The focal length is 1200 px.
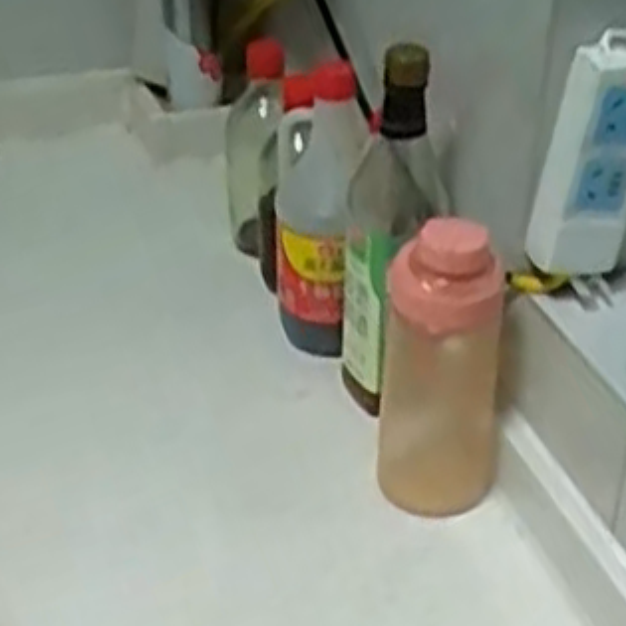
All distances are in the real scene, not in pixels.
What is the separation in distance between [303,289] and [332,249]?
4.9 centimetres

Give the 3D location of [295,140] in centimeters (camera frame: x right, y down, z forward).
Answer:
(-1.3, -13.2, 95.4)

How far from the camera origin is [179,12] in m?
1.40

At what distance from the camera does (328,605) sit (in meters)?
0.71

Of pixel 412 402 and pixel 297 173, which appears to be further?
pixel 297 173

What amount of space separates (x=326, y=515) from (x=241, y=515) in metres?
0.06

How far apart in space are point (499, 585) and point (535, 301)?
0.592 feet

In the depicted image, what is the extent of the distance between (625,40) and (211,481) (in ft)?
1.29

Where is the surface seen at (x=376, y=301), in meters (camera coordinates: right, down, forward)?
(0.044, -0.008, 0.825)

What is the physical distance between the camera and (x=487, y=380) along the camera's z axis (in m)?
0.78

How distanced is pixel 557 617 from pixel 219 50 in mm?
848

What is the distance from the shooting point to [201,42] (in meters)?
1.33

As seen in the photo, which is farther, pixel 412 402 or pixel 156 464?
pixel 156 464

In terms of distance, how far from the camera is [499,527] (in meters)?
0.76

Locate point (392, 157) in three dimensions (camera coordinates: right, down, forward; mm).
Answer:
(55, -105, 838)

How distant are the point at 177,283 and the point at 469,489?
0.46 m

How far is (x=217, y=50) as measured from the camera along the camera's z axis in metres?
1.36

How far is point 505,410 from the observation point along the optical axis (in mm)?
783

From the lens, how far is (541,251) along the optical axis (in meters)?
0.73

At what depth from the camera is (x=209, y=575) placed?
0.73 m
